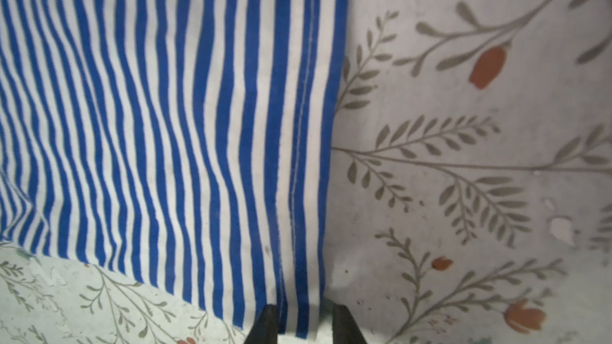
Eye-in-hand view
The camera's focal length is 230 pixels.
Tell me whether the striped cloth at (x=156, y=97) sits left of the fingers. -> yes
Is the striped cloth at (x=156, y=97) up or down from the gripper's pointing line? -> The gripper should go up.
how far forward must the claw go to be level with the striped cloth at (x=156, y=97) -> 3.9cm ahead.
